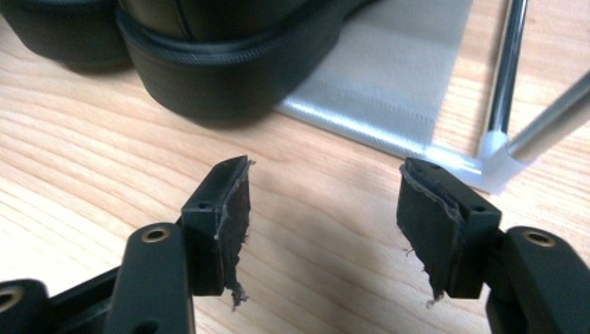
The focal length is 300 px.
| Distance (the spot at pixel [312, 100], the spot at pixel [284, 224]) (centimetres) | 6.5 |
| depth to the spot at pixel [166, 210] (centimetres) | 12.9 |
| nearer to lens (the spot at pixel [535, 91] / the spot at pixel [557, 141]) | spot at pixel [557, 141] |
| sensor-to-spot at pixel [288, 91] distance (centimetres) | 14.6 |
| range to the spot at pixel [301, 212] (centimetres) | 12.9 |
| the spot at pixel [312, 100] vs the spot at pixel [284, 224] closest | spot at pixel [284, 224] |
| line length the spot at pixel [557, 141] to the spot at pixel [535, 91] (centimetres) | 8.5 |
